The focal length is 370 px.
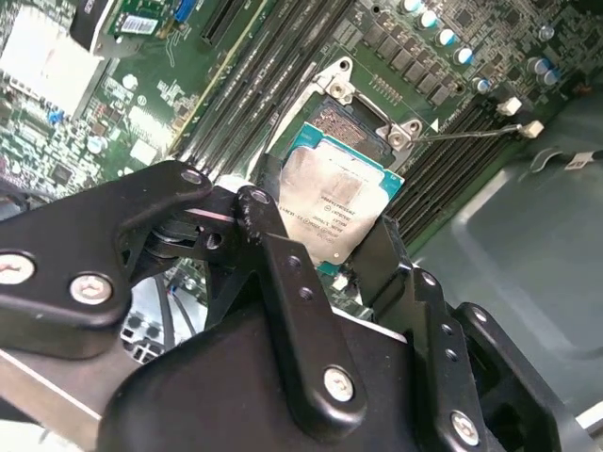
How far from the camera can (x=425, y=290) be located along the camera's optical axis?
4.58 inches

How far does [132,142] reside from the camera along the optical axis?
9.13 inches

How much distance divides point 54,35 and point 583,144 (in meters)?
0.289

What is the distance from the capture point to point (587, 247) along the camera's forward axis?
16.1cm

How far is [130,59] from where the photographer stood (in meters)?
0.212

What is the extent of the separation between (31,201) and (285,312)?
251mm

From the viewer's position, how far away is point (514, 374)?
97mm

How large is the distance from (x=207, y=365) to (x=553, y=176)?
0.708 ft

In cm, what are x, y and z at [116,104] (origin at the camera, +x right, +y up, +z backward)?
(-11.0, 7.1, -22.2)

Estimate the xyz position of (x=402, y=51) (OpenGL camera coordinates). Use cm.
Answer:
(5.7, 9.5, -20.4)

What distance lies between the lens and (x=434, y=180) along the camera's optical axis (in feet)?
0.790

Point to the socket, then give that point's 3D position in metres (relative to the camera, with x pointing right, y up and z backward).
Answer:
(357, 127), at (0.035, 0.058, -0.225)

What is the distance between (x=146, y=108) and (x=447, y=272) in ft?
0.681

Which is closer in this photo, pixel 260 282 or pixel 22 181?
pixel 260 282

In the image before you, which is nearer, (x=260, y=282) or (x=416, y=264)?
(x=260, y=282)

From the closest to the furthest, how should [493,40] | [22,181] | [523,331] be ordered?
[523,331]
[493,40]
[22,181]

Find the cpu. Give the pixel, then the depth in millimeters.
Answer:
(334, 208), 147 millimeters

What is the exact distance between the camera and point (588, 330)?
0.136 meters

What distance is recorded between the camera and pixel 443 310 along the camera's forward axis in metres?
0.110
